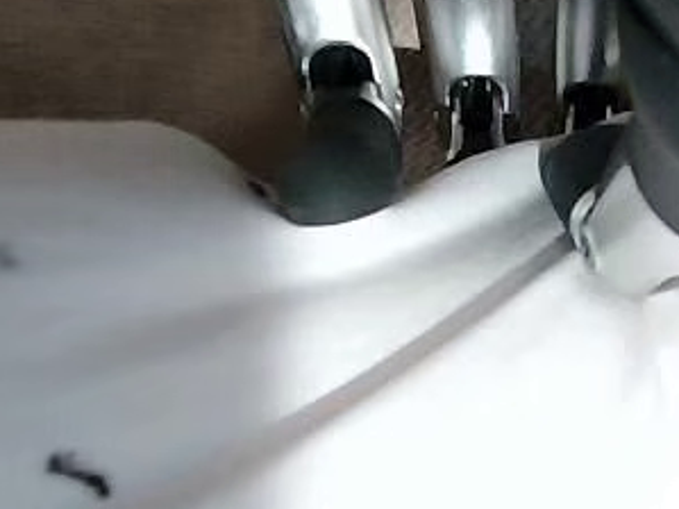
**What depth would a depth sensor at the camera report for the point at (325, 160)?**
approx. 5.4 inches

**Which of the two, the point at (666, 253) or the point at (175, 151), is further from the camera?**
the point at (175, 151)

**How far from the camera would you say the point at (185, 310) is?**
approx. 6.0 inches

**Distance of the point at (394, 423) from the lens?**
approx. 5.8 inches

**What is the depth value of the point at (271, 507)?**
approx. 5.6 inches

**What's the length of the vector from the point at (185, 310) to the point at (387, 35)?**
approx. 2.7 inches

